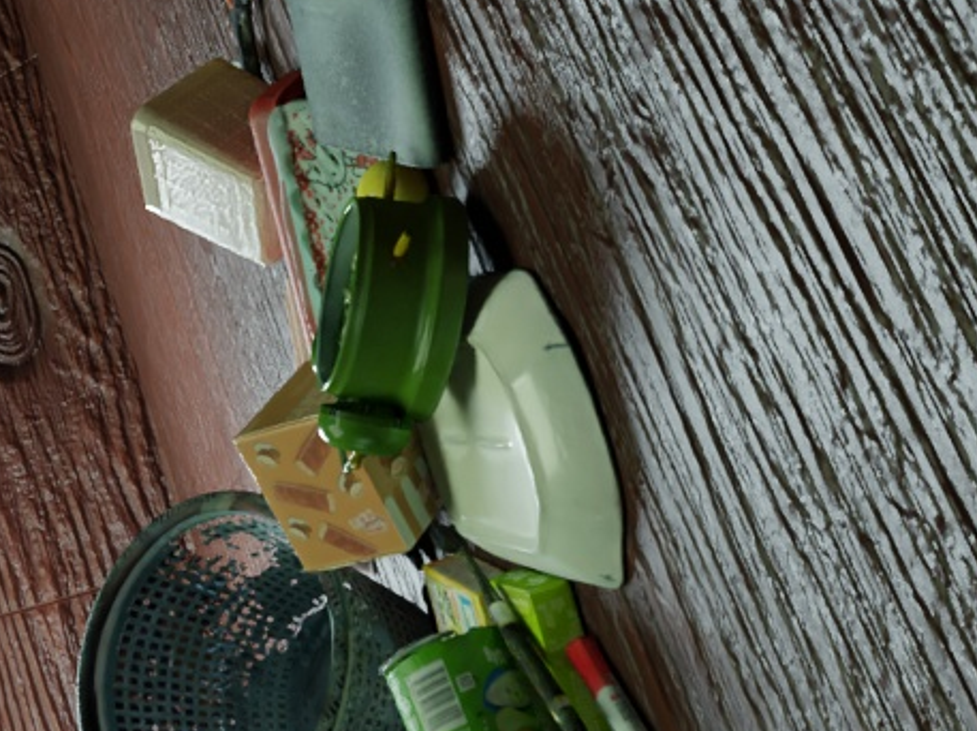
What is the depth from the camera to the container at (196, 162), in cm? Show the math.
Edge pixels: (214, 59), (214, 245)
True span parallel to the image plane ≈ 12.2 cm
Span in the image = 245 − 59 = 186 px
Focal length ≈ 1960 px
Distance from the camera = focal length × true span ÷ span in the image = 1960 × 12.2 ÷ 186 = 128.6 cm
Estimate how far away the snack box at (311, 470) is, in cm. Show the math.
Edge pixels: (255, 414), (411, 549)
True span parallel to the image plane ≈ 11.8 cm
Span in the image = √((411 − 255)² + (549 − 414)²) = 206 px
Distance from the camera = focal length × true span ÷ span in the image = 1960 × 11.8 ÷ 206 = 112.3 cm
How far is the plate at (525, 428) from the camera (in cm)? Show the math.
Edge pixels: (497, 272), (577, 583)
True span parallel to the image plane ≈ 16.5 cm
Span in the image = √((577 − 497)² + (583 − 272)²) = 321 px
Distance from the camera = focal length × true span ÷ span in the image = 1960 × 16.5 ÷ 321 = 100.7 cm
